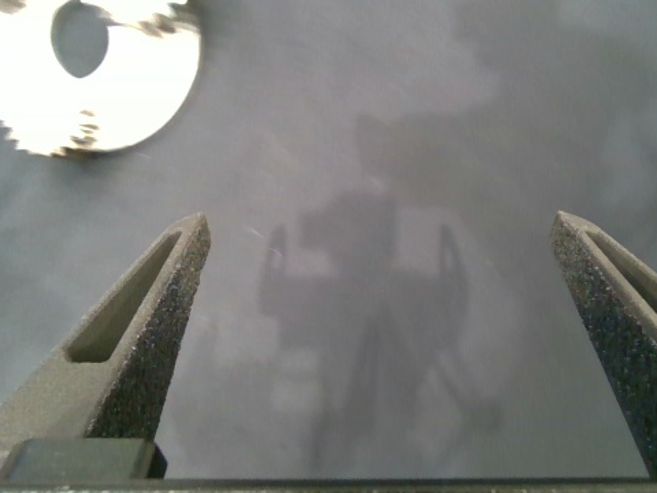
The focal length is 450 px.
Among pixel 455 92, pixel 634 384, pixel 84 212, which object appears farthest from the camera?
pixel 84 212

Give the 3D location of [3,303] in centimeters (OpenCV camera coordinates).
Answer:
(-22.2, 3.9, 30.6)

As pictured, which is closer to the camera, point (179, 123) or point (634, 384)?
point (634, 384)

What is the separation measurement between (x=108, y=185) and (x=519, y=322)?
278 mm

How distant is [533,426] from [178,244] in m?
0.274

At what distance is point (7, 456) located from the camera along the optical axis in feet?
0.206

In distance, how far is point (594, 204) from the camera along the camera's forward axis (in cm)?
26.9

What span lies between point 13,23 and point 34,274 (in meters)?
0.159

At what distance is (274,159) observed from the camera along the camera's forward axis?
0.922ft

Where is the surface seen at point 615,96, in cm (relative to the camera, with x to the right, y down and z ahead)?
(17.3, -9.0, 26.1)

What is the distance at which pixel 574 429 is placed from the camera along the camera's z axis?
11.18 inches

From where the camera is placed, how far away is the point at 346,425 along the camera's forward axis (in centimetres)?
29.6

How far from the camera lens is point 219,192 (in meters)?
0.286

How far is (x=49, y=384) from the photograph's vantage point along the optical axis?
73 millimetres

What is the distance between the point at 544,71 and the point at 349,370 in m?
0.222

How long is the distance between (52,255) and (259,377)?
0.160 m

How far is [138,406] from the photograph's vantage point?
0.269 ft

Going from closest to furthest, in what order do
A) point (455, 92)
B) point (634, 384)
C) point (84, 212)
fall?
point (634, 384) < point (455, 92) < point (84, 212)

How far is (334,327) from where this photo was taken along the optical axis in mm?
290

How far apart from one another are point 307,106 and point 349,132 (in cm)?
3.1

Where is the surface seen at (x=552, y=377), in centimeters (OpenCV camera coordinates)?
(14.5, 8.4, 28.2)

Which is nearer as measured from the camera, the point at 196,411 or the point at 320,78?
the point at 320,78
